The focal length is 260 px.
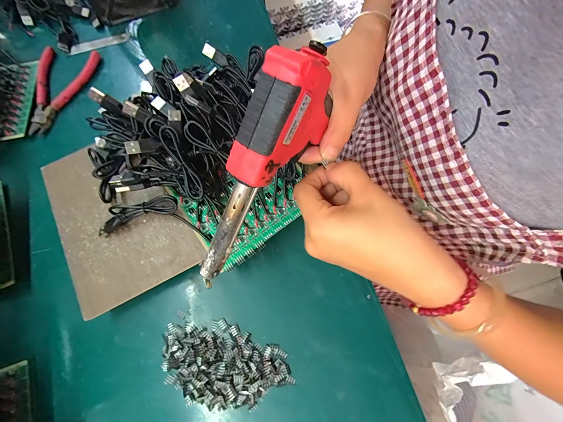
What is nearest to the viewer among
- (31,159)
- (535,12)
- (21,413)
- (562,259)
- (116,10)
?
(535,12)

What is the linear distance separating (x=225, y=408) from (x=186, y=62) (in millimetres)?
464

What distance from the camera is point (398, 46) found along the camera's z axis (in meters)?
0.207

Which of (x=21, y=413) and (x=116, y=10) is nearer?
(x=21, y=413)

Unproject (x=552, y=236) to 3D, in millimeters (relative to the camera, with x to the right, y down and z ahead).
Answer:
(180, 17, 168)

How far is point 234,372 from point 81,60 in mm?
509

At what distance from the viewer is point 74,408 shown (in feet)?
0.891

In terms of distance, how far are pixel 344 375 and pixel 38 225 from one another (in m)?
0.417

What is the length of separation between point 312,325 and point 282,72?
249 mm

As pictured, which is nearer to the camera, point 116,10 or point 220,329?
point 220,329

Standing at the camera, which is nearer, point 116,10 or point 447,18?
point 447,18

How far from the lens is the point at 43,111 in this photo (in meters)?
0.368

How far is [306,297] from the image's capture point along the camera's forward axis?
293 mm

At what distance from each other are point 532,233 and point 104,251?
0.389m

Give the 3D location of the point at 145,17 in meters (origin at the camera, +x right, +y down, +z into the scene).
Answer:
(-0.225, -0.320, 0.428)

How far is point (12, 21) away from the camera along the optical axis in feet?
1.414

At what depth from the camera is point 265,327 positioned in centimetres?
28.6

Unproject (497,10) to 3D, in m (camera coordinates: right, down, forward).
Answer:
(0.130, -0.120, 0.153)

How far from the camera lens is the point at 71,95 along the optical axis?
38.0cm

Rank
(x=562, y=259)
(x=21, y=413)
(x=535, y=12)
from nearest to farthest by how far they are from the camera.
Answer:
1. (x=535, y=12)
2. (x=562, y=259)
3. (x=21, y=413)

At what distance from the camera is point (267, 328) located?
286mm

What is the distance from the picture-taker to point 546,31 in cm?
13.5

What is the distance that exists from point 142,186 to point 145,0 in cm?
35.4
